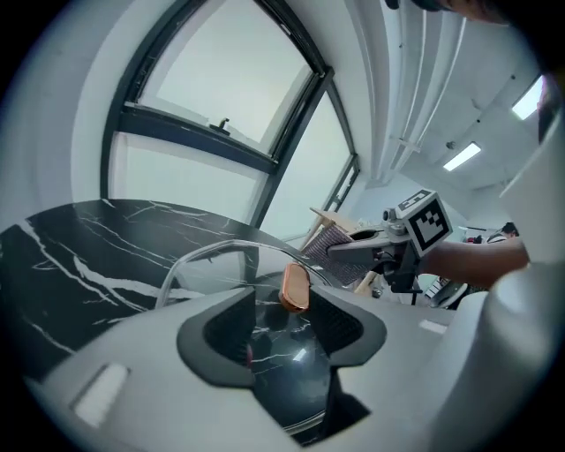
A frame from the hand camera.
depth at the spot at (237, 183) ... 81 centimeters
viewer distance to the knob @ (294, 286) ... 14 centimeters
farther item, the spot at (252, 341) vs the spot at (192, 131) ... the spot at (192, 131)
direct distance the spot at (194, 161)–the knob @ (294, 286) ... 70 centimeters
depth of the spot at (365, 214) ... 320 centimeters
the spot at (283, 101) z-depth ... 68 centimeters
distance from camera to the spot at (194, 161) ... 55 centimeters
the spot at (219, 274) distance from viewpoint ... 18 centimeters
